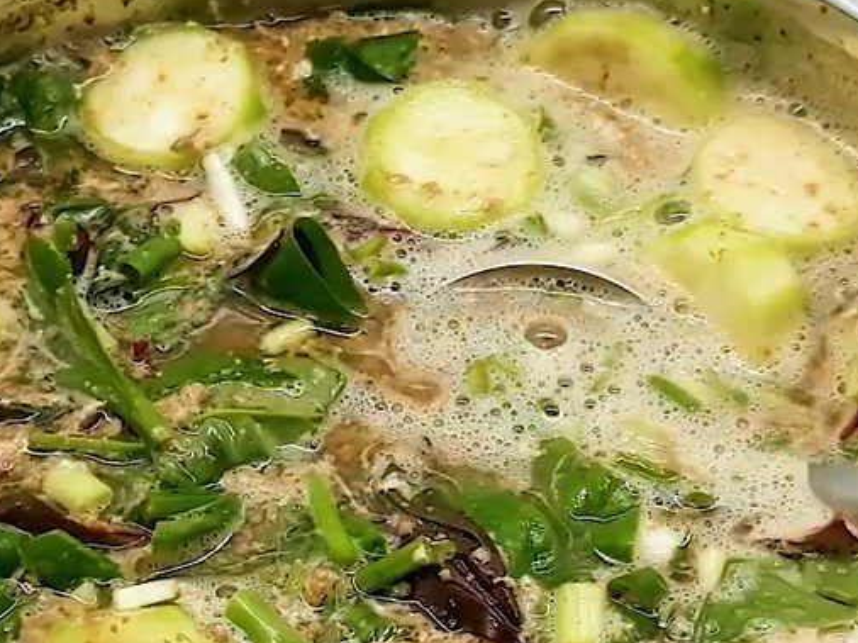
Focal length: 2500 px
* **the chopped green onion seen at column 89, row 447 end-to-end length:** 2.7 cm
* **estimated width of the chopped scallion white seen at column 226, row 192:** 0.7 cm
